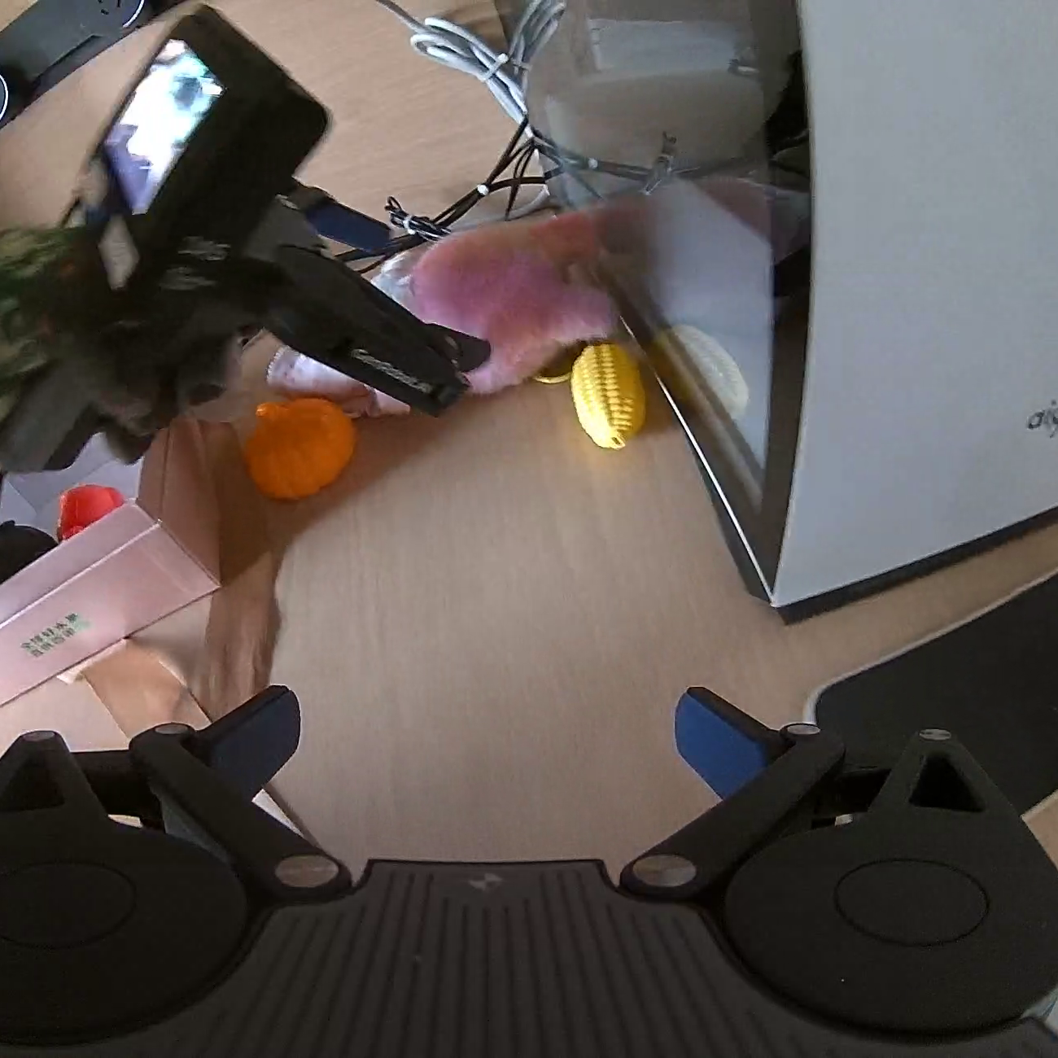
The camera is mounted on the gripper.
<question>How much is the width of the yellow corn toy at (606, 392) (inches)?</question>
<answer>The yellow corn toy at (606, 392) is approximately 1.3 in in width.</answer>
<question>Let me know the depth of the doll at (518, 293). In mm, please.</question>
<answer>The distance between the lens and the doll at (518, 293) is 265 mm.</answer>
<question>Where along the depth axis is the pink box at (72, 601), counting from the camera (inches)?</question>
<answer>From where the picture was taken, the pink box at (72, 601) is about 9.9 in away.</answer>
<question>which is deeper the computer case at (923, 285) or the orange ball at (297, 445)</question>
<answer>Comparing the computer case at (923, 285) with the orange ball at (297, 445), the object at greater depth is the orange ball.</answer>
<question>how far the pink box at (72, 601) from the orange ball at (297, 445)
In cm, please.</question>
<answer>The distance from the pink box at (72, 601) to the orange ball at (297, 445) is 14.0 cm.</answer>
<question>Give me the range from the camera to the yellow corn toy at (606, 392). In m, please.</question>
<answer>In camera coordinates, the yellow corn toy at (606, 392) has a depth of 0.256 m.</answer>
